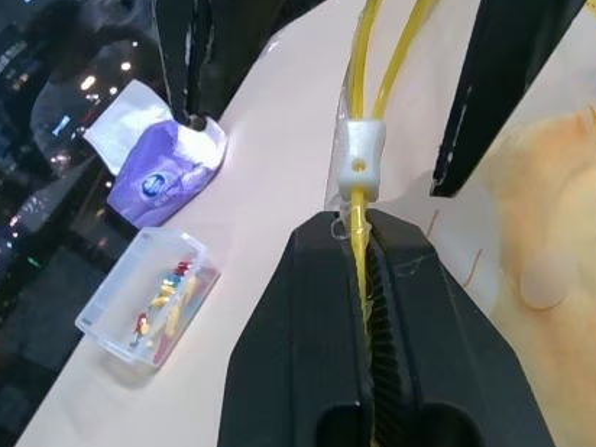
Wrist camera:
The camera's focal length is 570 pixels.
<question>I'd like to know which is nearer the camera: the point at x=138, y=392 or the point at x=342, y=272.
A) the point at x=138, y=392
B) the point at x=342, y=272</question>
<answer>B</answer>
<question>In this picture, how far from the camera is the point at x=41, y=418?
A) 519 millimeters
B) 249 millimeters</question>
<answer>A</answer>
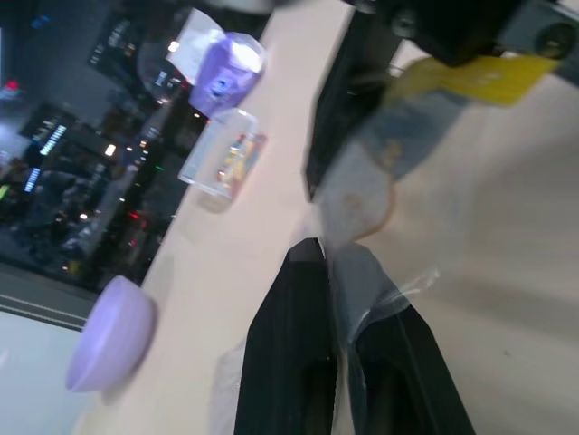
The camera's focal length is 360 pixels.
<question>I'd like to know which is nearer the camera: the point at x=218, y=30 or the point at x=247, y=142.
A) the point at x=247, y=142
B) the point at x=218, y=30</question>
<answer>A</answer>
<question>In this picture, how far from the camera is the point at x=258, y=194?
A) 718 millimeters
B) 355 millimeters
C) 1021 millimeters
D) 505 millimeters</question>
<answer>B</answer>
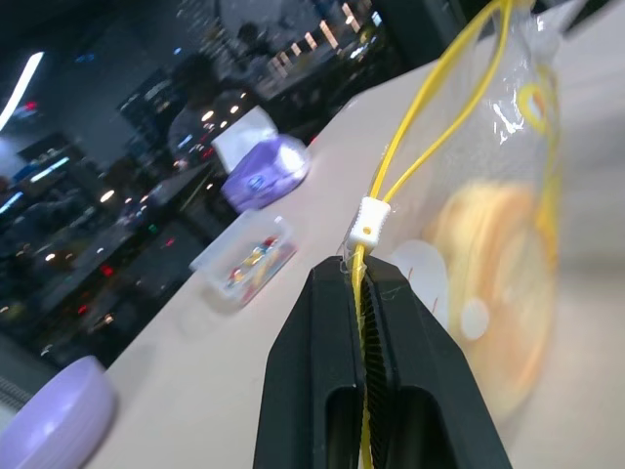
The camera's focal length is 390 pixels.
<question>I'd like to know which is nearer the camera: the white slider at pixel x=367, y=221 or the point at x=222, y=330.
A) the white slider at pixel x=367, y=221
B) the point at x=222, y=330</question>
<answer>A</answer>
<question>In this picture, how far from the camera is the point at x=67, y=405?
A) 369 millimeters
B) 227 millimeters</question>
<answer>A</answer>
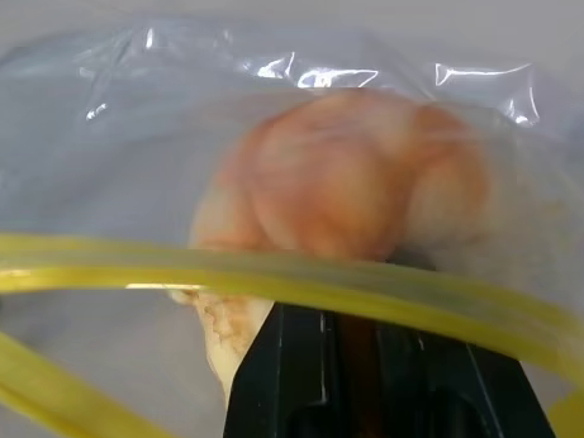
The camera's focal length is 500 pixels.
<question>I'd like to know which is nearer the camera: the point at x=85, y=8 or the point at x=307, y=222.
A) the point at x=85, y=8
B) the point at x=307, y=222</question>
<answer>B</answer>
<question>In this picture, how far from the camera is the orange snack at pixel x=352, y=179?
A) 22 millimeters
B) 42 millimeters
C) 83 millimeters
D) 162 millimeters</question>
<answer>C</answer>
